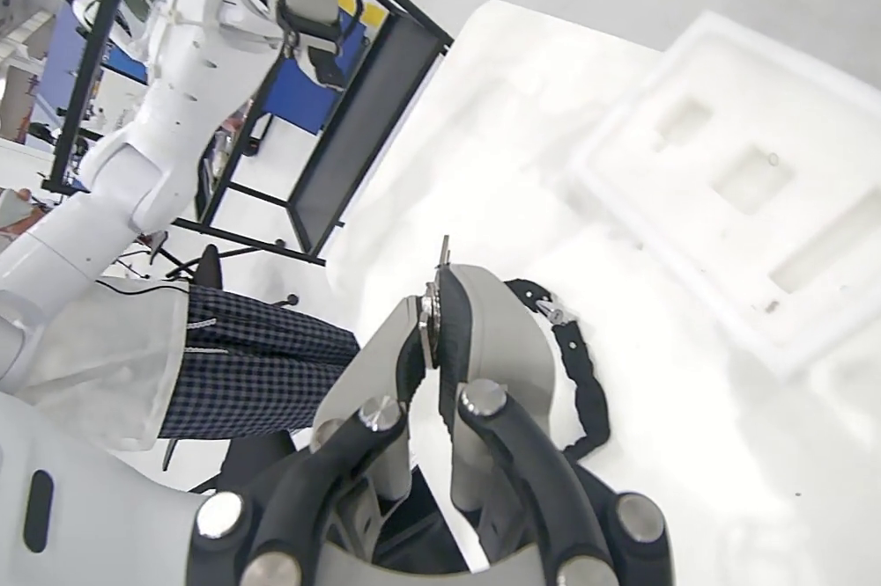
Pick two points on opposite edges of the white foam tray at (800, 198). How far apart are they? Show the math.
Physical size: about 21.6 cm
Edge pixels: (681, 279), (877, 91)
Apparent size = sqrt((877 - 681)^2 + (279 - 91)^2) = 272 px
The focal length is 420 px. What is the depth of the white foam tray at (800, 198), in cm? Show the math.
Distance from the camera = focal length * physical size / apparent size = 420 * 21.6 / 272 = 33.4 cm
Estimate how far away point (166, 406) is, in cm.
86.5
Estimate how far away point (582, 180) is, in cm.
47.5
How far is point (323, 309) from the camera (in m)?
2.20
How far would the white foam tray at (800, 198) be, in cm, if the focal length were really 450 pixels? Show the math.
Distance from the camera = focal length * physical size / apparent size = 450 * 21.6 / 272 = 35.7 cm
